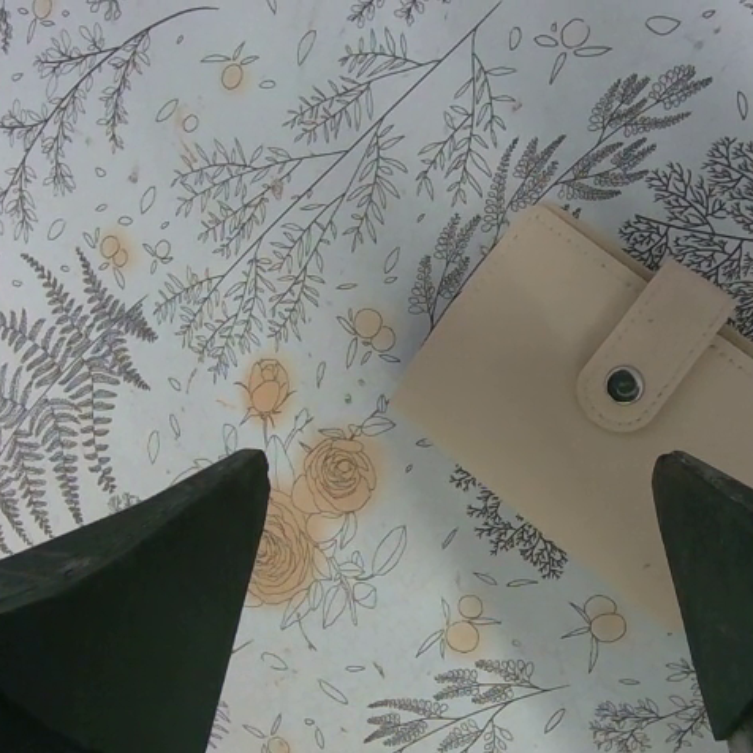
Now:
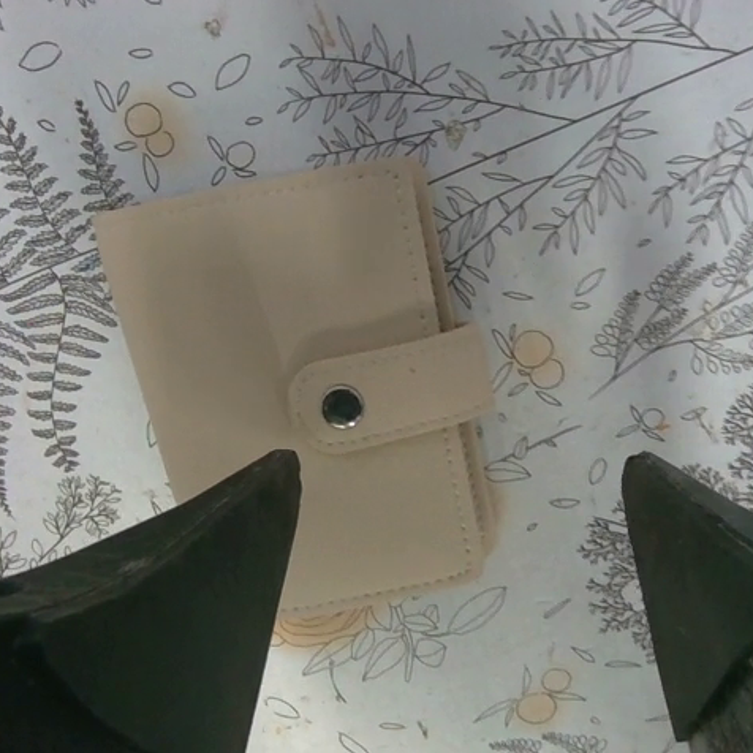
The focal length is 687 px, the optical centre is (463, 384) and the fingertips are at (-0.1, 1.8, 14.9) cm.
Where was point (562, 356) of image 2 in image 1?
[389, 322]
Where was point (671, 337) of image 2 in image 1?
[464, 283]
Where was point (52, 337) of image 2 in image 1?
[88, 401]
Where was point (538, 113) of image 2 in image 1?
[323, 154]
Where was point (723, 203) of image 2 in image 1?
[468, 167]
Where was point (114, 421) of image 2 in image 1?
[130, 450]
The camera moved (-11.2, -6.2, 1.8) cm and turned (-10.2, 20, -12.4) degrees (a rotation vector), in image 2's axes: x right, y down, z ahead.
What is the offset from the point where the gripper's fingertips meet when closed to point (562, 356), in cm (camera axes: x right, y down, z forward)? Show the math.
In image 1: (389, 322)
Lens distortion: small
Without the rotation = (389, 322) rotated by (10.2, -20, 12.4) degrees = (152, 136)
Disparity in x = 152 − 562 = -410 px
Pixels from centre = 152 − 463 = -311 px
Depth = (focal length × move right − pixels from centre × move ahead) / disparity = (687 × (-11.2) − (-311) × 1.8) / (-410) = (-7694.4 − (-559.8)) / (-410) = -7134.6 / (-410) = 17.4 cm
Right of the camera = (x − centre x) × depth / focal length = (562 − 463) × 17.4 / 687 = 2.5 cm
Down from the camera = (y − centre y) × depth / focal length = (356 − 384) × 17.4 / 687 = -0.7 cm
From the fingertips = (right, down, depth) − fingertips = (2.5, -0.7, 17.4) − (-0.1, 1.8, 14.9) = (2.6, -2.5, 2.5) cm
Would the fingertips close on that exact spot? no
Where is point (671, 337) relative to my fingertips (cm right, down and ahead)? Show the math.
In image 1: (464, 283)
Lens distortion: small
Without the rotation = (464, 283) rotated by (10.2, -20, 12.4) degrees = (249, 118)
Disparity in x = 249 − 671 = -422 px
Pixels from centre = 249 − 463 = -214 px
Depth = (focal length × move right − pixels from centre × move ahead) / disparity = (687 × (-11.2) − (-214) × 1.8) / (-422) = (-7694.4 − (-385.2)) / (-422) = -7309.2 / (-422) = 17.3 cm
Right of the camera = (x − centre x) × depth / focal length = (671 − 463) × 17.3 / 687 = 5.2 cm
Down from the camera = (y − centre y) × depth / focal length = (337 − 384) × 17.3 / 687 = -1.2 cm
From the fingertips = (right, down, depth) − fingertips = (5.2, -1.2, 17.3) − (-0.1, 1.8, 14.9) = (5.3, -3.0, 2.4) cm
Would the fingertips close on that exact spot? no
